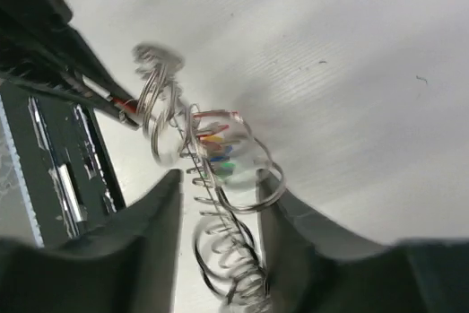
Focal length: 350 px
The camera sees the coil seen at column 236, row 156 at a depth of 0.330 metres.
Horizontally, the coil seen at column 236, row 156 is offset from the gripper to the right.
